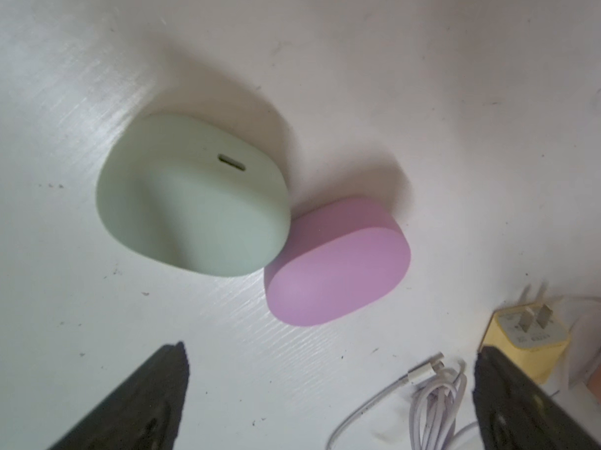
Sweeping right in the camera image, does the gripper travel away from or toward the yellow charger? Answer: toward
Splitting the image down the middle, would the right piece hold more or less of the yellow charger than the left piece? Answer: more
